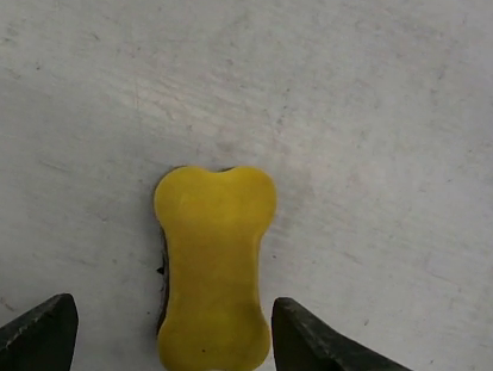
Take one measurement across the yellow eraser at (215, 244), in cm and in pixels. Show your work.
True size: about 6.7 cm
Edges: (215, 172), (215, 369)
Apparent size = 369 - 172 = 197 px
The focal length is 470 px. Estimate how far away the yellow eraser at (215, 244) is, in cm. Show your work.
Distance = focal length * true size / apparent size = 470 * 6.7 / 197 = 16.0 cm
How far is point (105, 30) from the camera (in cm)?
15.4
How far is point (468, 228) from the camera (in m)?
0.180
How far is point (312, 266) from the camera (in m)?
0.178
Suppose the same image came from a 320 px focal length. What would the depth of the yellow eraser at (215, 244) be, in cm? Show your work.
Distance = focal length * true size / apparent size = 320 * 6.7 / 197 = 10.9 cm
